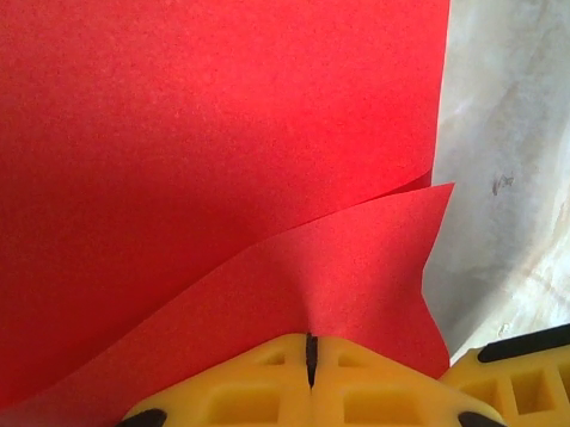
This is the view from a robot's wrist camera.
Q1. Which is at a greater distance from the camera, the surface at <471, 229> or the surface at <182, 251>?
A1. the surface at <471, 229>

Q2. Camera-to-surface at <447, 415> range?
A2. 6.3 centimeters

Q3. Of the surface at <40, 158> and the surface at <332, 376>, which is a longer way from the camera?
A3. the surface at <332, 376>

